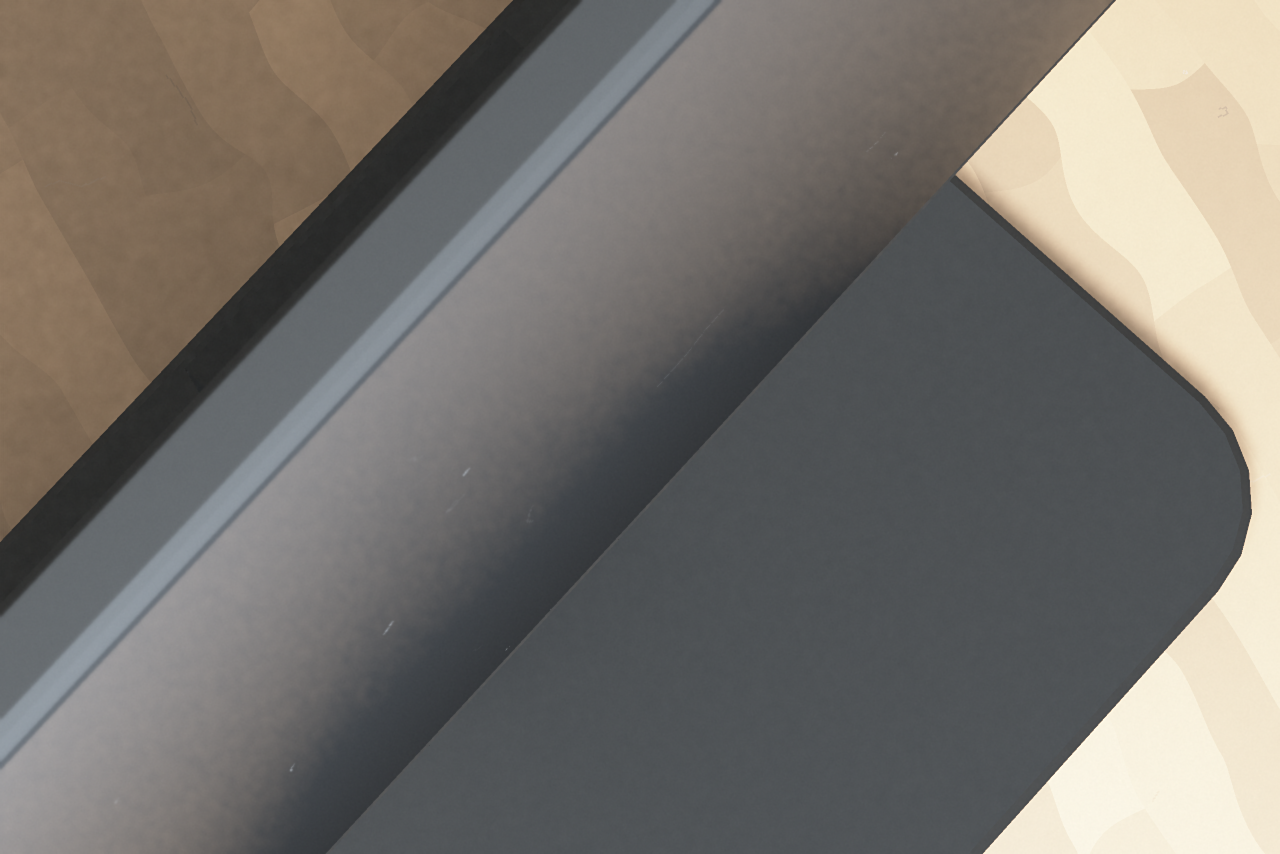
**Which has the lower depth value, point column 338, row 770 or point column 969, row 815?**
point column 338, row 770

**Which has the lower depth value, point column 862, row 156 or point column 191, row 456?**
point column 191, row 456

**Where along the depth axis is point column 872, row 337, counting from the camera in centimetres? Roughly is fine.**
76 cm

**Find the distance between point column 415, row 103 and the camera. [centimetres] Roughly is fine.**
76 cm

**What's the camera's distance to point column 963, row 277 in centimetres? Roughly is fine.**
76 cm

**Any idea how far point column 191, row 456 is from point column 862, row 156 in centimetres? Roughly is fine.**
21 cm

